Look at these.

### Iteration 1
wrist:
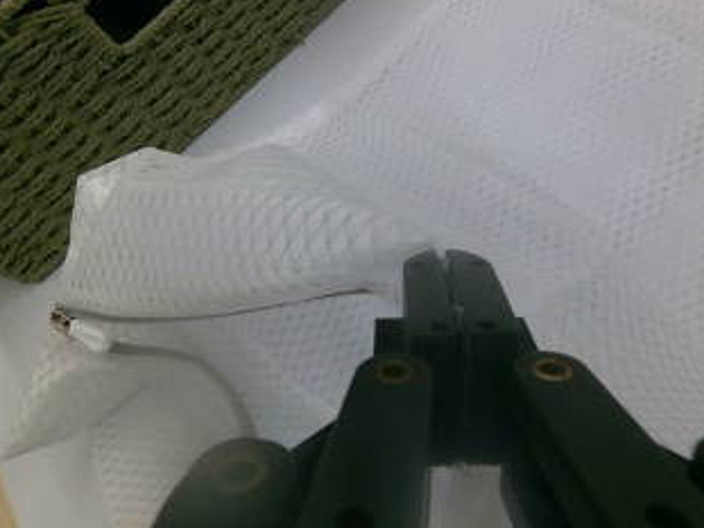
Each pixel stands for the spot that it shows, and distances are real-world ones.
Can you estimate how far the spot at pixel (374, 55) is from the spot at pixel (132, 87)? about 150 mm

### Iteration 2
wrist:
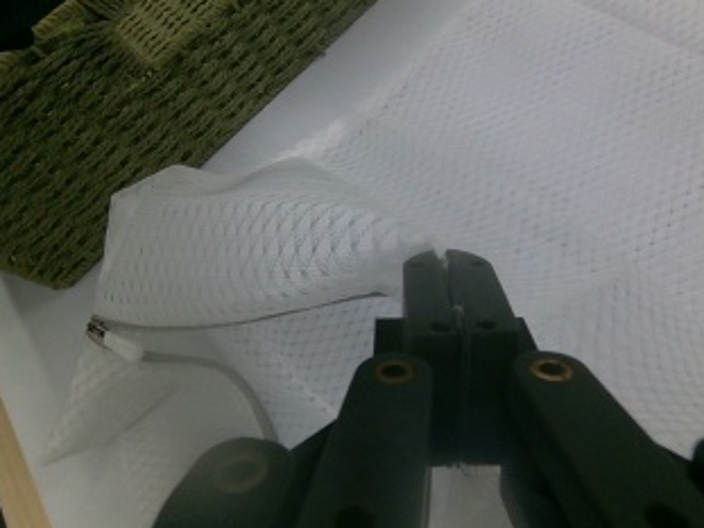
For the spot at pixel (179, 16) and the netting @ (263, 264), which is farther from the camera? the spot at pixel (179, 16)
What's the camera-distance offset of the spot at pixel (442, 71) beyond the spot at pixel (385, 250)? about 158 mm
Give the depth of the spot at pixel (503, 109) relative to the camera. about 283 mm

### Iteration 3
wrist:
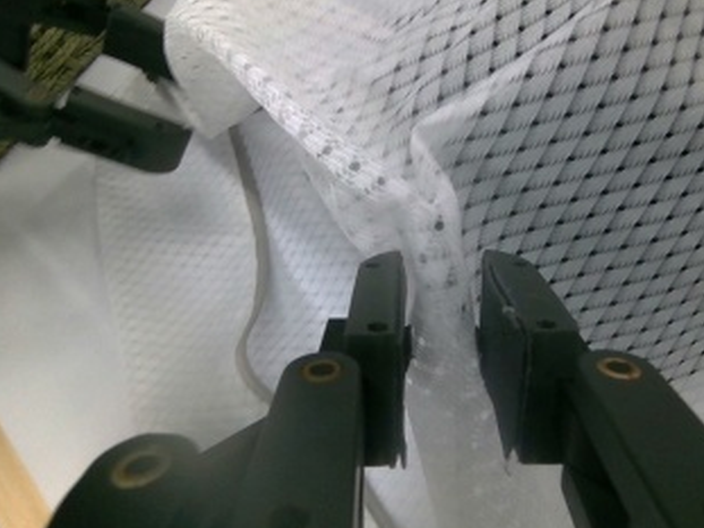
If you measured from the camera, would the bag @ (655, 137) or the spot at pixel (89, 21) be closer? the bag @ (655, 137)

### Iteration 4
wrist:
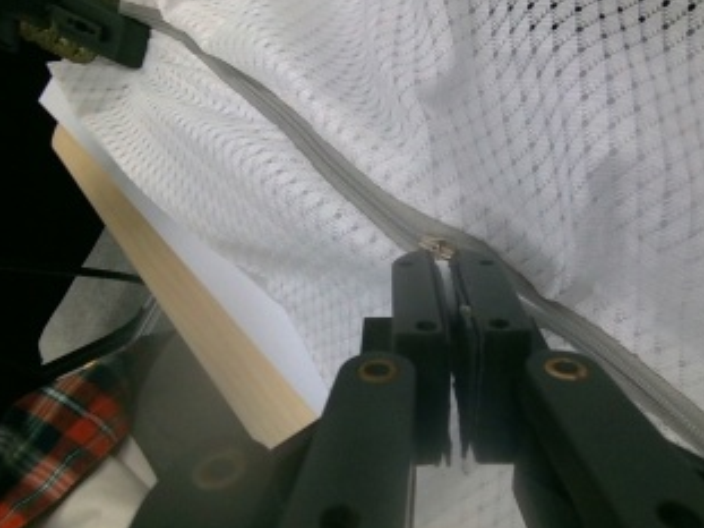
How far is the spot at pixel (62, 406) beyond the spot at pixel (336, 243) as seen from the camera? about 269 mm
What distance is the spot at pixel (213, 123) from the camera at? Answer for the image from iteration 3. about 236 mm
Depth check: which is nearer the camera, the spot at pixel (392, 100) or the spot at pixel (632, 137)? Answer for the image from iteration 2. the spot at pixel (632, 137)
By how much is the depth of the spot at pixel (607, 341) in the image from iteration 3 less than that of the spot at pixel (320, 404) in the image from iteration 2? 93 mm
